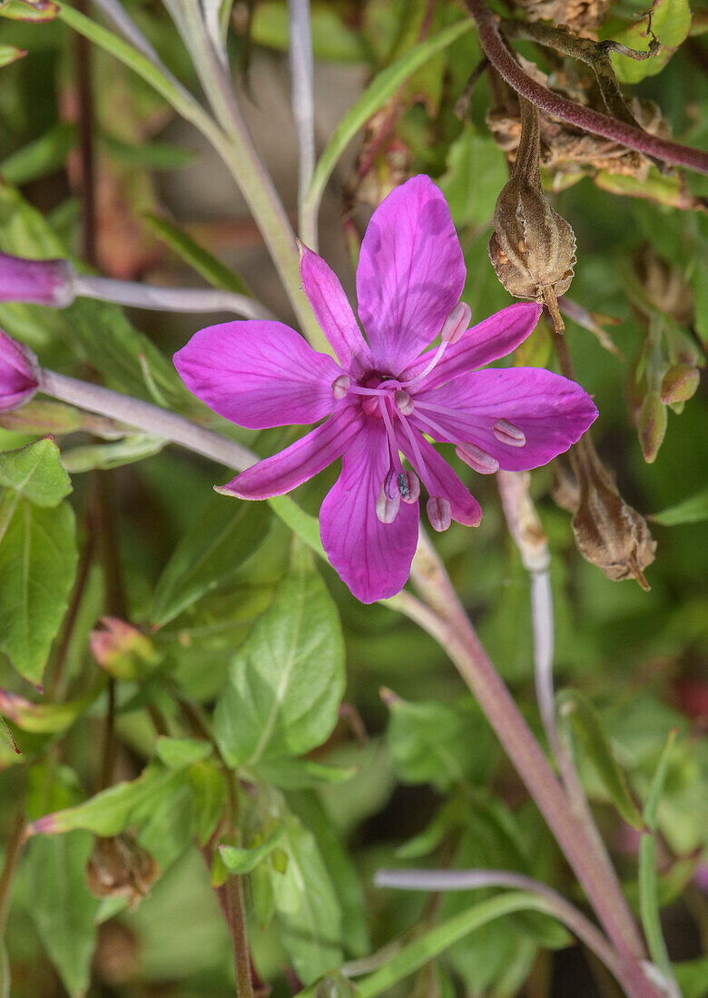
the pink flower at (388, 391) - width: 25 millimetres
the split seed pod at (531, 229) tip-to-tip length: 15 millimetres
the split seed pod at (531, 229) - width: 5 millimetres
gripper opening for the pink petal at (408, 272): 7 millimetres
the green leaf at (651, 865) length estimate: 21 millimetres
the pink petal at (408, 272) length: 14 millimetres
